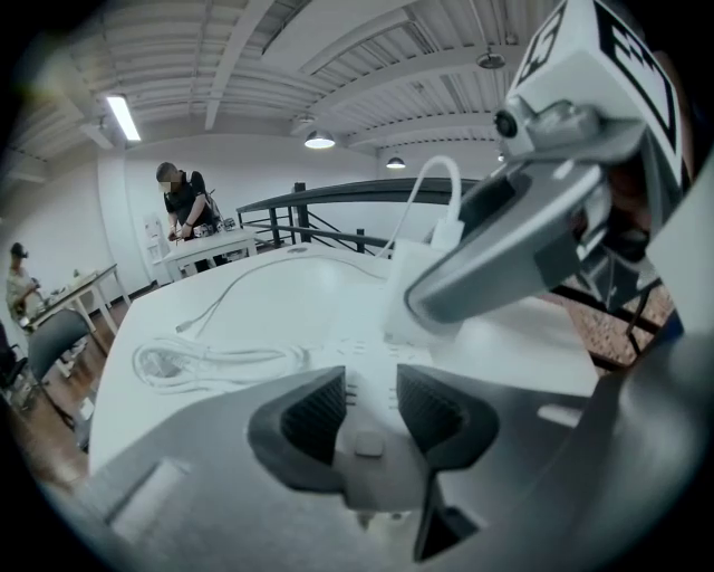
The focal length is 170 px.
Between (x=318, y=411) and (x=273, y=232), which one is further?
(x=273, y=232)

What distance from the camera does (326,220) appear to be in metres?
3.669

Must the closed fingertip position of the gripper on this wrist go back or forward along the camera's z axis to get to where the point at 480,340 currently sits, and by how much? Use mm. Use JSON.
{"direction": "forward", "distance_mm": 63}

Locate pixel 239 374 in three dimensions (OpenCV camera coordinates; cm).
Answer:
(-11.7, 8.7, 12.6)

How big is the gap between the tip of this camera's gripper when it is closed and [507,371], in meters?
0.145

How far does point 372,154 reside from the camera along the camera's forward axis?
4.355 metres

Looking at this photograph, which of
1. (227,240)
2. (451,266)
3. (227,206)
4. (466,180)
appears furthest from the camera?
(227,206)

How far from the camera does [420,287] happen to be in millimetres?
75

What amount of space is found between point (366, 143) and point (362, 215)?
2.281 meters

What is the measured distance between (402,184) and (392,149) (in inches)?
208.19

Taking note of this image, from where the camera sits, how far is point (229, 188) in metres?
2.342

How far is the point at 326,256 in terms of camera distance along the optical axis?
0.460m

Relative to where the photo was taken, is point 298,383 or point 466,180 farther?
point 466,180

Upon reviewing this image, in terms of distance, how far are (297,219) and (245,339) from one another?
2950mm

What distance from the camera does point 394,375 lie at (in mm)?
121

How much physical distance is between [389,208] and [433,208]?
131.9 centimetres

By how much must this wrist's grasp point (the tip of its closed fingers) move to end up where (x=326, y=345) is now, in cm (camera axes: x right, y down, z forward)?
(-4.0, 0.1, 2.9)

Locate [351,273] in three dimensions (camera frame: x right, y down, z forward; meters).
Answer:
(-0.024, -0.022, 0.357)

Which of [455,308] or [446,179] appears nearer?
[455,308]

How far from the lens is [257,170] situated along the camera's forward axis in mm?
2568

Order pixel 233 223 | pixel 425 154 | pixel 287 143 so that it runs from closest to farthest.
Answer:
pixel 233 223 < pixel 287 143 < pixel 425 154

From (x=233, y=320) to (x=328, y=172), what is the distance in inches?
174.78

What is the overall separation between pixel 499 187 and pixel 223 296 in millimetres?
403

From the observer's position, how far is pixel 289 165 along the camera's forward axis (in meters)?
2.957

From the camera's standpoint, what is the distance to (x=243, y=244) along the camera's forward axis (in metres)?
0.906

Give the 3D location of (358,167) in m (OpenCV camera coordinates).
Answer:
(-0.125, -3.268, 4.167)

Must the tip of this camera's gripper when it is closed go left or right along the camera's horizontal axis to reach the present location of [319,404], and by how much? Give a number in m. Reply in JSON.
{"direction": "left", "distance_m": 0.030}
